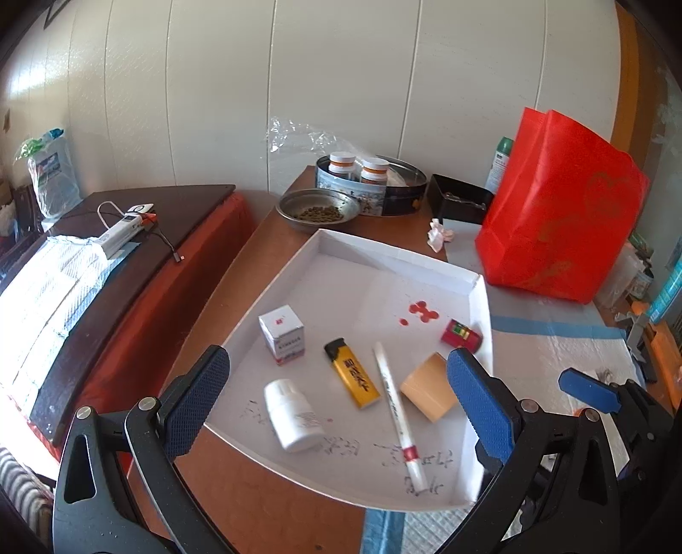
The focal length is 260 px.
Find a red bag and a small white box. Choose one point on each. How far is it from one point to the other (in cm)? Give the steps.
Red bag: pixel (550, 183), depth ≈ 24.7 cm
Small white box: pixel (280, 326), depth ≈ 23.2 cm
Offset in the image plane ≈ 37.5 cm
Depth offset = 24.7 - 23.2 = 1.5 cm
Distance = √(offset in the image plane² + depth offset²) = √(37.5² + 1.5²) = 37.5 cm
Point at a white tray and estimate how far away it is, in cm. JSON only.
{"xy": [349, 287], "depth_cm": 35.2}
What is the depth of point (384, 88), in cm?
56.0
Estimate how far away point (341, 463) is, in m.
0.184
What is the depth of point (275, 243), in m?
0.410
